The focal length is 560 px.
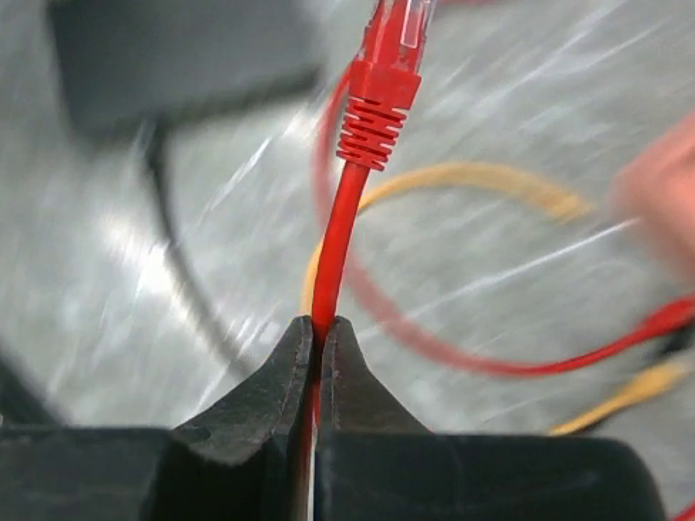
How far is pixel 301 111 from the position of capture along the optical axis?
35.8 cm

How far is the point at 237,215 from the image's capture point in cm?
35.6

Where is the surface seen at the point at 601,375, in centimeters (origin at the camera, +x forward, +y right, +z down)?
(33.1, 15.0, 6.8)

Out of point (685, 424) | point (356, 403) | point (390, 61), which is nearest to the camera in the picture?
point (356, 403)

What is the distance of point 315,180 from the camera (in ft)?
1.161

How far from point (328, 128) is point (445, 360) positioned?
161 mm

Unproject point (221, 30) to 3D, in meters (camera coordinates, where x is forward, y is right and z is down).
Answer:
(0.339, -0.077, -0.140)

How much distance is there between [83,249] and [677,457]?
0.386 metres

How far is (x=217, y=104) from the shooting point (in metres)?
0.339

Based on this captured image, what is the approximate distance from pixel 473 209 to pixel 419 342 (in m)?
0.087

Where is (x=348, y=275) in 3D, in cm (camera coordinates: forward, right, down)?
(34.8, 0.0, 0.9)

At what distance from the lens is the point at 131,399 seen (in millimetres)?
353

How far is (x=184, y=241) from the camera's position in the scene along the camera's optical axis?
358mm

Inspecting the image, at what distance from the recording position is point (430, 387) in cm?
33.8

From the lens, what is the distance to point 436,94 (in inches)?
13.85

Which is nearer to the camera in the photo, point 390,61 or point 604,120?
point 390,61

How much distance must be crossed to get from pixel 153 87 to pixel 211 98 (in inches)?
1.49

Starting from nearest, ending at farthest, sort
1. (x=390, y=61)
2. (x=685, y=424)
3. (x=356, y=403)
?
(x=356, y=403) → (x=390, y=61) → (x=685, y=424)

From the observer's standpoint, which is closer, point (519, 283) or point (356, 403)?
point (356, 403)

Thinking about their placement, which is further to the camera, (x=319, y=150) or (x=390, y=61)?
(x=319, y=150)

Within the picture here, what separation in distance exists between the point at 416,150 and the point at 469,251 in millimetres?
71

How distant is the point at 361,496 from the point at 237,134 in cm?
35.0

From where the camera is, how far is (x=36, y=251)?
1.202ft
